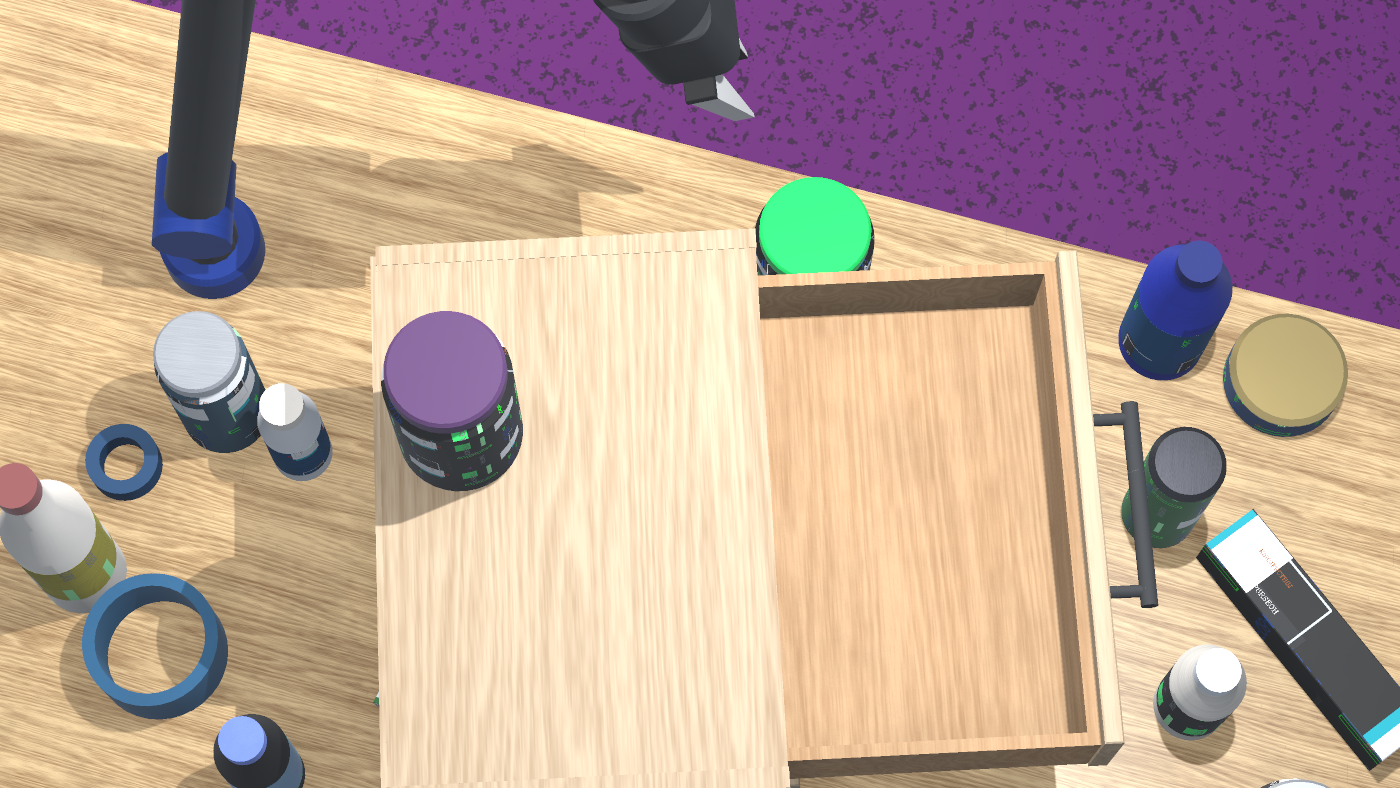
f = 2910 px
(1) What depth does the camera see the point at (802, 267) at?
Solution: 2.03 m
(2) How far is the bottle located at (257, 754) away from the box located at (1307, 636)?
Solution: 0.72 m
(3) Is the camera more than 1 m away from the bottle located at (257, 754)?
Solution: yes
